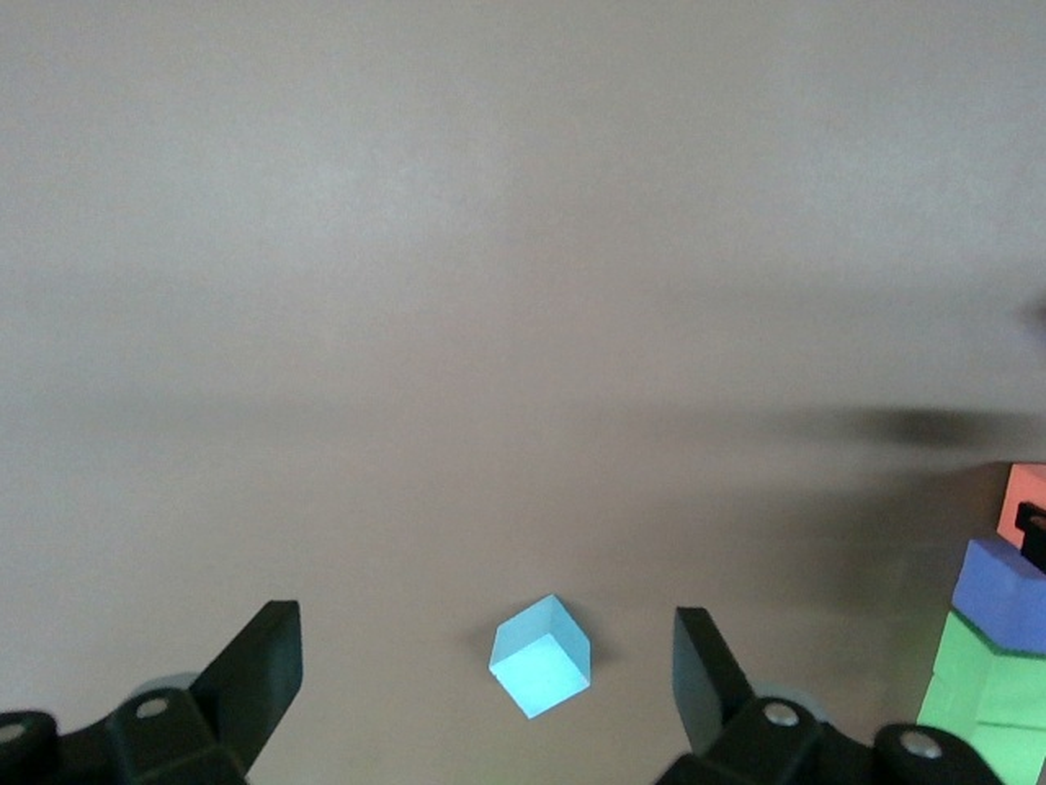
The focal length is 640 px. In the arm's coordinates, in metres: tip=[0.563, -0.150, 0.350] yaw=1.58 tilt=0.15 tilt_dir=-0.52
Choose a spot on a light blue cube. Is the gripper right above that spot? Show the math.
Light blue cube: pixel (543, 653)
Going straight down, the gripper lands at: (548, 381)
Error right in the image ≈ -0.004 m
Error up in the image ≈ -0.213 m
Image right, in the arm's axes = (cos(yaw), sin(yaw)) = (cos(1.58), sin(1.58)) = (-0.009, 1.000)
Image up, in the arm's axes = (-sin(yaw), cos(yaw)) = (-1.000, -0.009)
Move = error right × image right + error up × image up = -0.004 × (-0.009, 1.000) + (-0.213) × (-1.000, -0.009) = (0.213, -0.002) m
Goal = tip + move = (0.563, -0.150) + (0.213, -0.002) = (0.776, -0.152) m
Distance to move = √(0.213² + (-0.002)²) = 0.213 m
Lined up (within 0.02 m)? 0.213 ≥ 0.02, so no
